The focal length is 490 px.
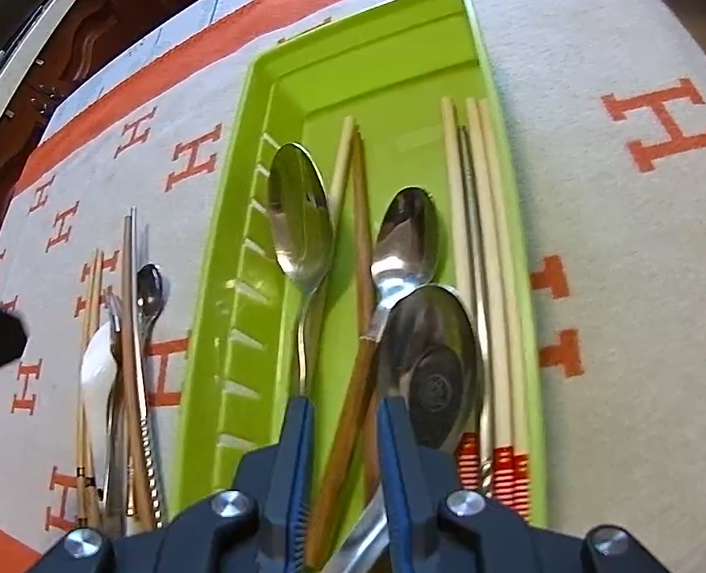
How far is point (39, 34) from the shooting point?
0.63 meters

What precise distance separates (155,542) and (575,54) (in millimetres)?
245

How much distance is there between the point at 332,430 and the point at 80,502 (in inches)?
6.68

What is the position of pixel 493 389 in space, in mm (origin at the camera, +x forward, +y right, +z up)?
(150, 46, -33)

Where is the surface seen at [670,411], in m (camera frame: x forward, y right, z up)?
(0.124, 0.100, -0.039)

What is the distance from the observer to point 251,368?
0.19m

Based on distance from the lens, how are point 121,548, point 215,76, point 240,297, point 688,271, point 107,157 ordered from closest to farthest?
point 121,548 < point 688,271 < point 240,297 < point 215,76 < point 107,157

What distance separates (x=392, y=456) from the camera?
0.10m

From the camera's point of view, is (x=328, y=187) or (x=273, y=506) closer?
(x=273, y=506)

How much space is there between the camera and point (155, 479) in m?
0.20

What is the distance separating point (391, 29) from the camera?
8.30 inches

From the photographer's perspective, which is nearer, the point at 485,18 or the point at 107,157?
the point at 485,18

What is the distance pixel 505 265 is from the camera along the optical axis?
0.17m

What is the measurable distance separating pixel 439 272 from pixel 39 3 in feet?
3.64

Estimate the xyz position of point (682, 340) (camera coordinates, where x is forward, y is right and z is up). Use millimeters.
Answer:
(131, 108, -18)

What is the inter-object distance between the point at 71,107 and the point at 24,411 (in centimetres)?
43.4

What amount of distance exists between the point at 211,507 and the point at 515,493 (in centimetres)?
9.6

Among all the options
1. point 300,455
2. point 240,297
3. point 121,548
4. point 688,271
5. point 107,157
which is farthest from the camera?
point 107,157

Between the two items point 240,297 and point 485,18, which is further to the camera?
point 485,18

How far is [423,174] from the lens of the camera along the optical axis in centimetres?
20.5

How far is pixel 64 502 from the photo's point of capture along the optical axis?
238mm

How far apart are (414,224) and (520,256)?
65 millimetres

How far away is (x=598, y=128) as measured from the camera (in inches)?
6.88
